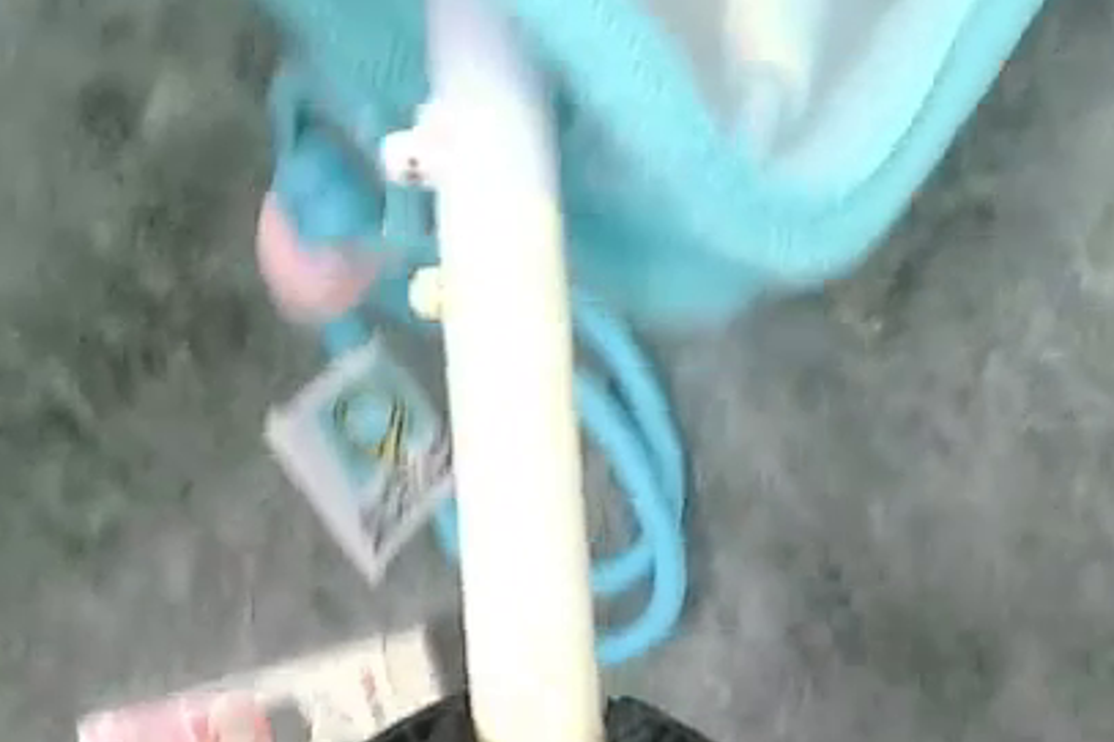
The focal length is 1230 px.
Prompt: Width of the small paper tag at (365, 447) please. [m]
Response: 0.027 m.

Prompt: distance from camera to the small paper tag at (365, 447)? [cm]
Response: 21.3 cm.

